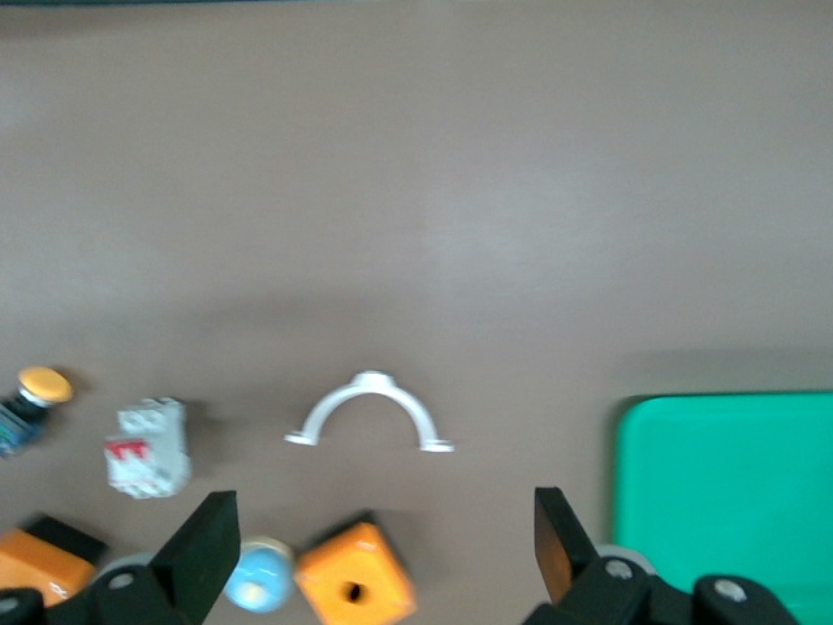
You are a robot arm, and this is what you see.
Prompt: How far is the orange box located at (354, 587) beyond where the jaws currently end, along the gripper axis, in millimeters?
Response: About 273 mm, forward only.

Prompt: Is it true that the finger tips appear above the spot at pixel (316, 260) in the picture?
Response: No.

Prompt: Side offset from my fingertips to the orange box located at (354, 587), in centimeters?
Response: Should be 4.6 cm to the left.

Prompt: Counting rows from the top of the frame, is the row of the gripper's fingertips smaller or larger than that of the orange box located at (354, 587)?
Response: The row number is smaller for the gripper's fingertips.

